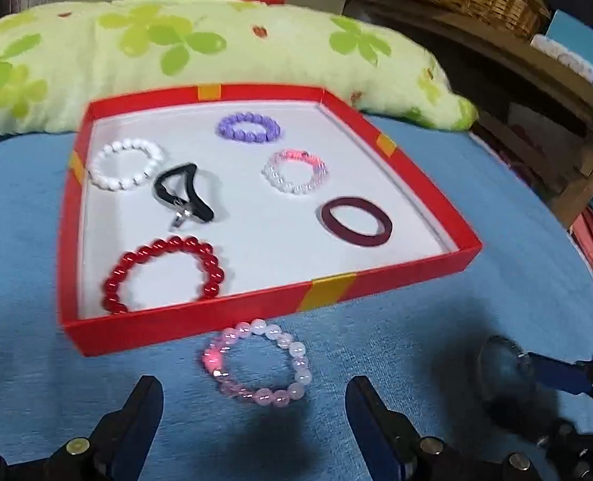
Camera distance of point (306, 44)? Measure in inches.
13.9 in
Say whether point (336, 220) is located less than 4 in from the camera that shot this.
no
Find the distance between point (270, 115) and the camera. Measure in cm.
33.5 cm
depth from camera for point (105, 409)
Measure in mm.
111 mm
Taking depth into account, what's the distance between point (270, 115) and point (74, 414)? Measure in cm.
32.0 cm
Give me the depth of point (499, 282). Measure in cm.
24.2 cm
